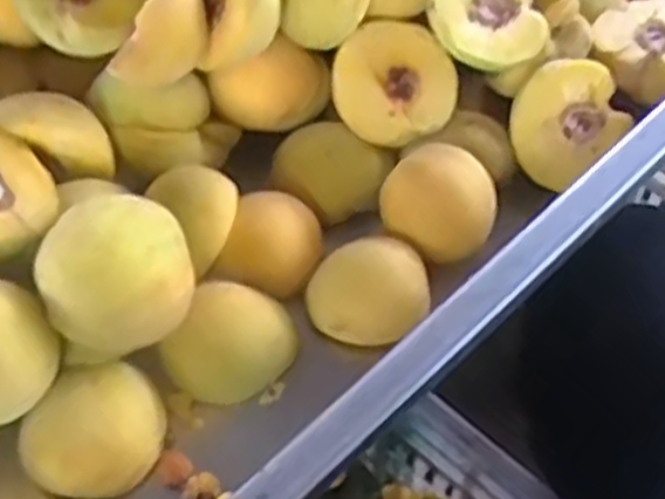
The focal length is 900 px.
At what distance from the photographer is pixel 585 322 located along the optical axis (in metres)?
0.47

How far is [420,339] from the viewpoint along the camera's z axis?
388 mm

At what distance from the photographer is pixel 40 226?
433 millimetres

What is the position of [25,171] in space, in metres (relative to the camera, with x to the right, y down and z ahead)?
(-0.145, -0.036, 0.445)

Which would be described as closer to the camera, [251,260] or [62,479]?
[62,479]

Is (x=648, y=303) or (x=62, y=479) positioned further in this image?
(x=648, y=303)

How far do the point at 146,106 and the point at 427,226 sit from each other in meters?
0.15

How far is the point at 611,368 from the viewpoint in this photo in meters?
0.46

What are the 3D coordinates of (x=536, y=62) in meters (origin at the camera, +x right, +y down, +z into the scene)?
(0.114, -0.104, 0.502)

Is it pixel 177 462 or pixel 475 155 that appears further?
pixel 475 155

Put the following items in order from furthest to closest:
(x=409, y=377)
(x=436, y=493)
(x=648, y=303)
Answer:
(x=436, y=493)
(x=648, y=303)
(x=409, y=377)

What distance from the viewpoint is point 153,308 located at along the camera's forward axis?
41.1 centimetres

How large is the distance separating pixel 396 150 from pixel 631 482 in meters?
0.22

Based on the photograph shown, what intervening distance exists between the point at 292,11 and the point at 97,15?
0.314ft

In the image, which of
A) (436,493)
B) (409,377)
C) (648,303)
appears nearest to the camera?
(409,377)

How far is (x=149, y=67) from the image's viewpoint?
17.65 inches

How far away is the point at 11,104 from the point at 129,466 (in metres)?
0.19

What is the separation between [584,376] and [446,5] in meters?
0.21

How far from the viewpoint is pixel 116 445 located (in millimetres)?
404

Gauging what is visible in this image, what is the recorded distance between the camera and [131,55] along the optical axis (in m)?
0.45

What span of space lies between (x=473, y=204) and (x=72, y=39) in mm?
215

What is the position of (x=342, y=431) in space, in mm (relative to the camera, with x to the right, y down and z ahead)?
(4, 75, 369)

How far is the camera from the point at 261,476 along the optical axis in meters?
0.36
